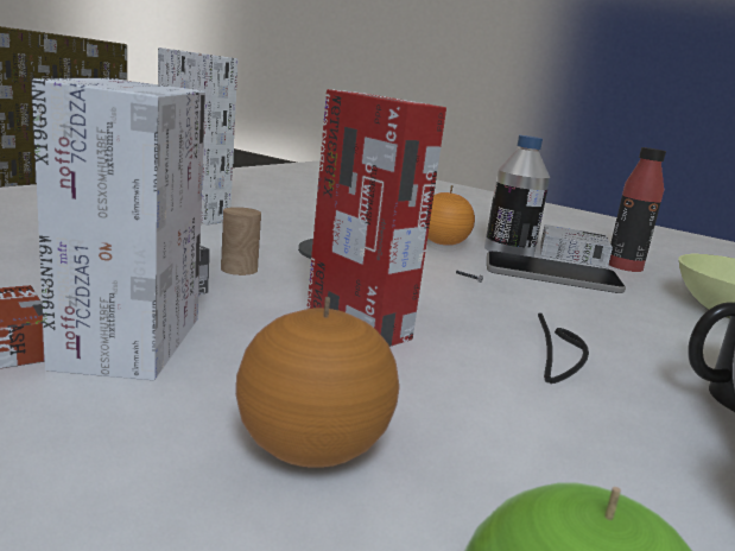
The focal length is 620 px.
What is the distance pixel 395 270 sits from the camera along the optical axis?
17.82 inches

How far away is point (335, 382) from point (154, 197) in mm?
155

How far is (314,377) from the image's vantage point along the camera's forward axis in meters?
0.286

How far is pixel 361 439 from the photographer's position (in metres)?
0.299

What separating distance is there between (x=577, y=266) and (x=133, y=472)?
1.894 ft

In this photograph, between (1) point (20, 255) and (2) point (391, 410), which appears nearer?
(2) point (391, 410)

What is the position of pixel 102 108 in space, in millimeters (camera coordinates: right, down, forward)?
(-140, -88, 341)

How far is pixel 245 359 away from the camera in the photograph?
12.21 inches

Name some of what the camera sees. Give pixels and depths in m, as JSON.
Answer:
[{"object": "cylinder", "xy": [240, 240], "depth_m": 0.585}, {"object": "box", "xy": [374, 208], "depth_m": 0.447}, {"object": "bottle", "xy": [518, 201], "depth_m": 0.754}]

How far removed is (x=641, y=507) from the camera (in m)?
0.194

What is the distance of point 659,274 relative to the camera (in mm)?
781

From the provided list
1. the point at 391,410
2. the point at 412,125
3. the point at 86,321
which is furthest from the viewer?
the point at 412,125

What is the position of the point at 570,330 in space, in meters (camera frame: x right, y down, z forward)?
(0.184, 0.050, 0.552)

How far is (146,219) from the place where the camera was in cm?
35.9

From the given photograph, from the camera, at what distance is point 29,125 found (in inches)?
93.35

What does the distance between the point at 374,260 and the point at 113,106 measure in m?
0.196

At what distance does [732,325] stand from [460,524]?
0.917 feet
